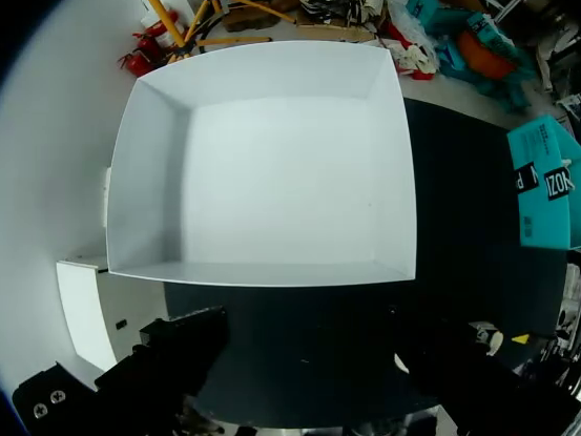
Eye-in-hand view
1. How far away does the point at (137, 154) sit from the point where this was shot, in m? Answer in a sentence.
Measured from the camera, the point at (137, 154) is 0.283 metres away.
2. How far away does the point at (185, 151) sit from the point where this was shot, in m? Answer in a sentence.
Measured from the camera, the point at (185, 151) is 0.366 metres away.
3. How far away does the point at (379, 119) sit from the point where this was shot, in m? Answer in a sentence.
Measured from the camera, the point at (379, 119) is 0.288 metres away.
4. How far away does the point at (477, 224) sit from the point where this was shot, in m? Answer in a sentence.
Measured from the camera, the point at (477, 224) is 0.322 metres away.
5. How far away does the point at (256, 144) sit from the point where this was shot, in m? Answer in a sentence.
Measured from the camera, the point at (256, 144) is 0.357 metres away.
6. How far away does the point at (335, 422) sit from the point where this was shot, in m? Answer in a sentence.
Measured from the camera, the point at (335, 422) is 0.314 metres away.
